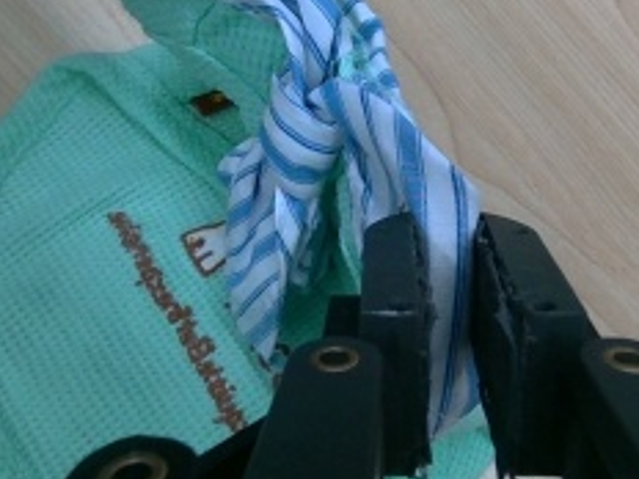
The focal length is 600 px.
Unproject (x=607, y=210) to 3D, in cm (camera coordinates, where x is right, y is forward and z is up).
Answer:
(10.4, 20.4, 1.0)

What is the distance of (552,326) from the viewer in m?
0.07

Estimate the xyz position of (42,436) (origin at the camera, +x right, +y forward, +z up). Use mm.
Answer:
(-75, 175, -54)

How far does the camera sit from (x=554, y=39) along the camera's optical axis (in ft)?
0.75

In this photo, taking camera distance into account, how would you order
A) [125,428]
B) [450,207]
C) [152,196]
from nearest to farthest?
[450,207], [125,428], [152,196]

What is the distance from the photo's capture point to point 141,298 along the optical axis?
187mm

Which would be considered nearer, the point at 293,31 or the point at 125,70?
the point at 293,31

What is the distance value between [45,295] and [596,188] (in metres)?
0.18

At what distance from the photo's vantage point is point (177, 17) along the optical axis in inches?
5.14

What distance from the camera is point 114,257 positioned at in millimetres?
191

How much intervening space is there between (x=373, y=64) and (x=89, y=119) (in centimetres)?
12.9

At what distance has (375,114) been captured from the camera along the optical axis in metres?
0.09

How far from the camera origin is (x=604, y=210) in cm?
20.4

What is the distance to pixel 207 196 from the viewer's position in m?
0.20

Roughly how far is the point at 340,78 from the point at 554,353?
0.175 feet

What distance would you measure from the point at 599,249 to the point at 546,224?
0.067 ft

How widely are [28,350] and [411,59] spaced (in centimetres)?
15.9

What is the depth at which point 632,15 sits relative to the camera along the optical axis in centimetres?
23.4

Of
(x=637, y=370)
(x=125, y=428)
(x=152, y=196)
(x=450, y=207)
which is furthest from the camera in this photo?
(x=152, y=196)

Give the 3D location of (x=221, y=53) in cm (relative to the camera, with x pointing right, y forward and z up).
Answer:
(-2.0, 12.9, 3.9)

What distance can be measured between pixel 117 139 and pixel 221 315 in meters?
0.07

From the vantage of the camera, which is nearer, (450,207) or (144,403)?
(450,207)

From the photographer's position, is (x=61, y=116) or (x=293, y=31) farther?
(x=61, y=116)
